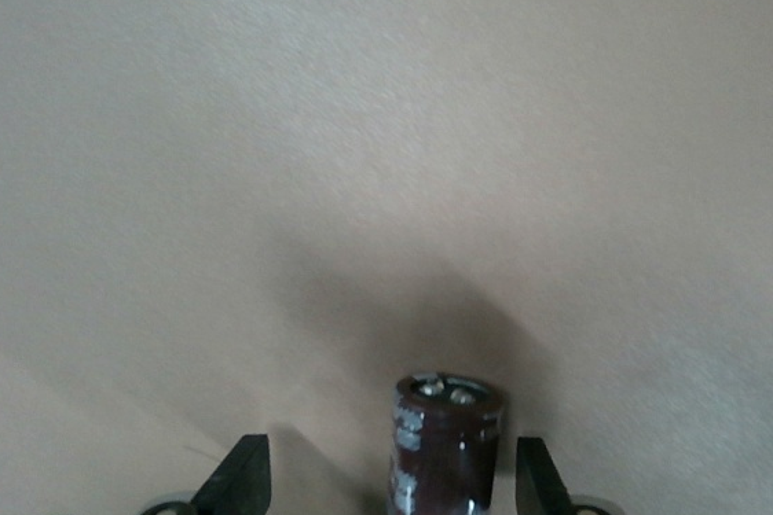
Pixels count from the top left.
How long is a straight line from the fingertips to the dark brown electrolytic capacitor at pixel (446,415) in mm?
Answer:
50
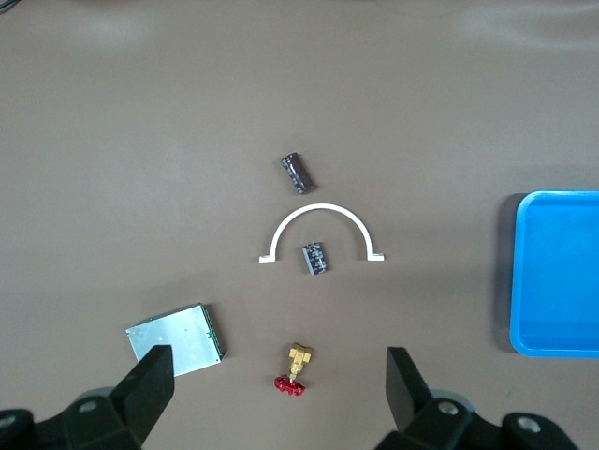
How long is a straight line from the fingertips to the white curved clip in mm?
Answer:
426
